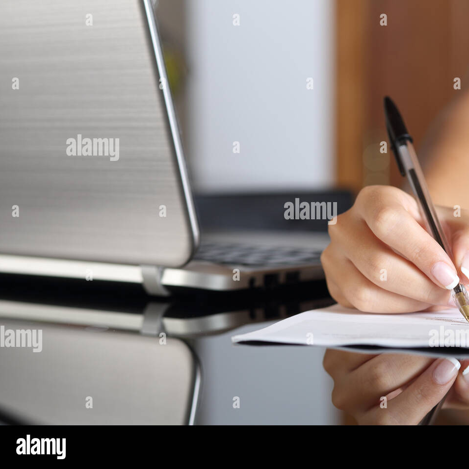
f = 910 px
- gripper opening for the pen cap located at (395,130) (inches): 0.5
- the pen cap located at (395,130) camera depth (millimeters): 567
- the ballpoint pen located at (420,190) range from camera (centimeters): 51.5
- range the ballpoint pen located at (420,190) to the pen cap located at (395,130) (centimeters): 6.6
